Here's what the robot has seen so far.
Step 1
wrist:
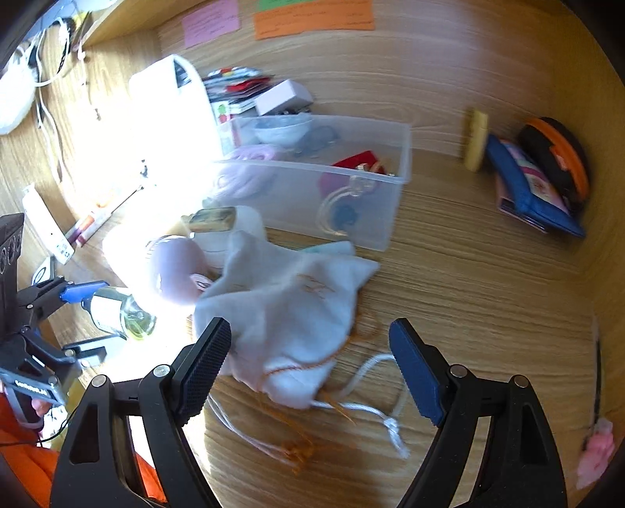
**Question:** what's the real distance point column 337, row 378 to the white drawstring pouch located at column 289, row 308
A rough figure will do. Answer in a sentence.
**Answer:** The distance of point column 337, row 378 from the white drawstring pouch located at column 289, row 308 is about 5 centimeters.

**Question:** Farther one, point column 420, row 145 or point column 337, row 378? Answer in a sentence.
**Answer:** From the camera's viewpoint, the farther of point column 420, row 145 and point column 337, row 378 is point column 420, row 145.

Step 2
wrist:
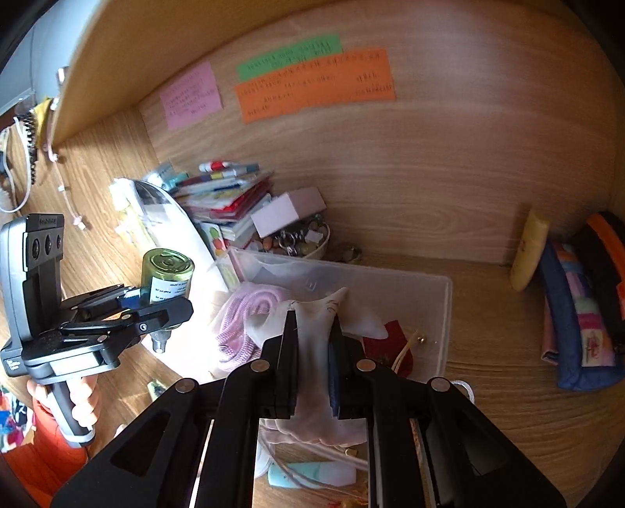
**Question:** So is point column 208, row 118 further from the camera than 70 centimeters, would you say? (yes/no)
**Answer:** no

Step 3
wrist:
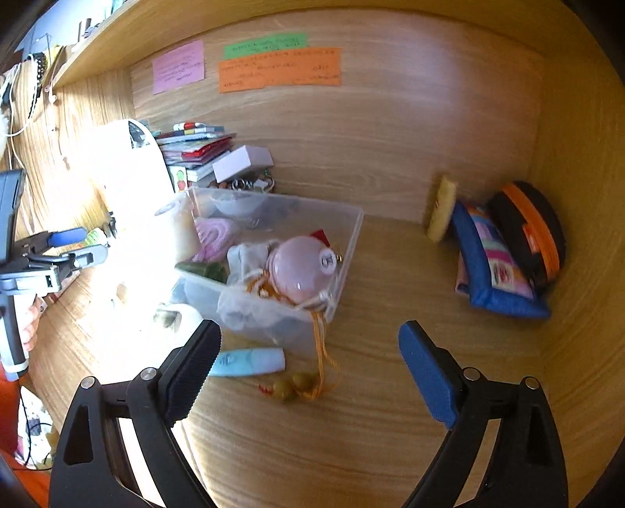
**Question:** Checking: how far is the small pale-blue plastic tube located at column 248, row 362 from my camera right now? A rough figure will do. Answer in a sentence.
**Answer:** In camera coordinates, the small pale-blue plastic tube located at column 248, row 362 has a depth of 19 centimeters.

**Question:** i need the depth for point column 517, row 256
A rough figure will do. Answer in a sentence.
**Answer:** Seen from the camera, point column 517, row 256 lies at a depth of 20 centimeters.

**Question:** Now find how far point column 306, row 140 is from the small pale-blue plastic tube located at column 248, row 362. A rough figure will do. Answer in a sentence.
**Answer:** In the real scene, the small pale-blue plastic tube located at column 248, row 362 and point column 306, row 140 are separated by 33 centimeters, point to point.

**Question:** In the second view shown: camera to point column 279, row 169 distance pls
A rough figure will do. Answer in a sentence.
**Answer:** Point column 279, row 169 sits 33 centimeters from the camera.

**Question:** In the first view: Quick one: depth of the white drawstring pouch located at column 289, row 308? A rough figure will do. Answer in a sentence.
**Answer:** From the lens, the white drawstring pouch located at column 289, row 308 is about 13 centimeters away.

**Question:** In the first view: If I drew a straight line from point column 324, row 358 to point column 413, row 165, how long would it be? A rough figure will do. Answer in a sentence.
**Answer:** The distance separating point column 324, row 358 and point column 413, row 165 is roughly 31 centimeters.

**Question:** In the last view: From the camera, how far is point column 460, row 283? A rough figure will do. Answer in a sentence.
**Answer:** Relative to the camera, point column 460, row 283 sits at a depth of 25 centimeters.

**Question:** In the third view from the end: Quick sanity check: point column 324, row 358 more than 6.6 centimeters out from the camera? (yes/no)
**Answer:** yes

